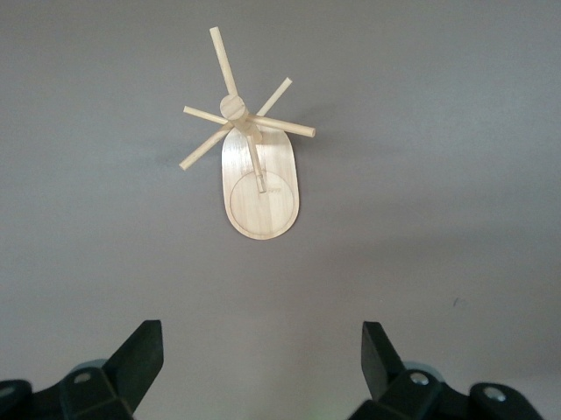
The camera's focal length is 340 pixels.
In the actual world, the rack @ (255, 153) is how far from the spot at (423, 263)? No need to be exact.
399 mm

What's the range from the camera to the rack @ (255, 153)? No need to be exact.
465 mm

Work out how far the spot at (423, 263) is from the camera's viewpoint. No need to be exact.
648 mm

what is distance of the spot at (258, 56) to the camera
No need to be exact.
607 mm

